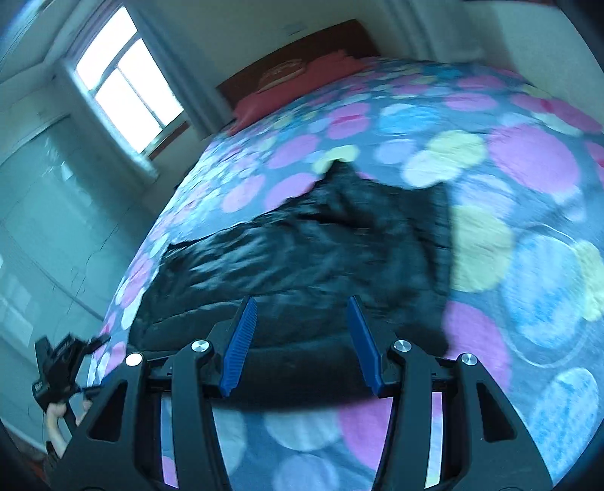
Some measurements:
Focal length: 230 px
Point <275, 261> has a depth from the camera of 22.9 cm.
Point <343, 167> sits 27.3 cm from the camera.
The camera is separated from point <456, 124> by 30.6 cm.
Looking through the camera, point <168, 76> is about 120.9 cm away.
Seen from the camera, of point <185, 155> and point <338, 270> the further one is point <185, 155>.
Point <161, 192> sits 207.9 cm from the camera.
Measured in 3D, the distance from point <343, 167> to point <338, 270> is 13.8 cm.
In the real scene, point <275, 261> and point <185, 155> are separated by 209.8 cm, point to point.
